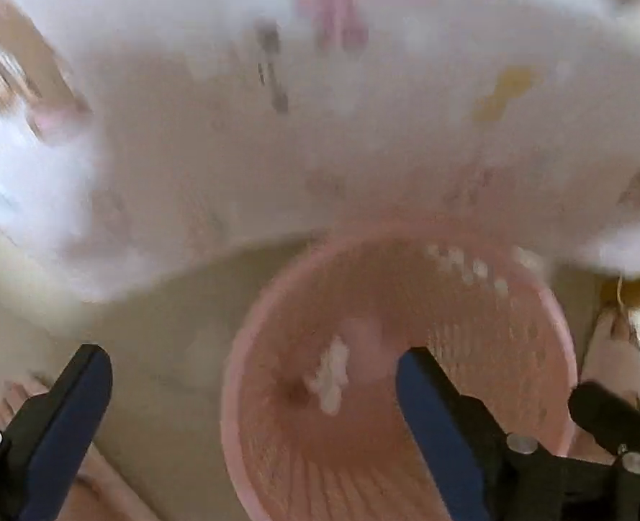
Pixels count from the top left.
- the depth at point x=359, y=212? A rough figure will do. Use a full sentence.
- Point x=359, y=212 has a depth from the camera of 10 inches.
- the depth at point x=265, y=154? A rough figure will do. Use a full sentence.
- Point x=265, y=154 has a depth from the camera of 7 inches.
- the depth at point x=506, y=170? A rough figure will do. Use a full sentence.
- Point x=506, y=170 has a depth from the camera of 6 inches.
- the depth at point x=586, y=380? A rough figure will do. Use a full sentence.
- Point x=586, y=380 has a depth from the camera of 19 inches.
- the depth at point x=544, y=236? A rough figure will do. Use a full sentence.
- Point x=544, y=236 has a depth from the camera of 9 inches.
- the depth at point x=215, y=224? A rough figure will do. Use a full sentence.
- Point x=215, y=224 has a depth from the camera of 10 inches.
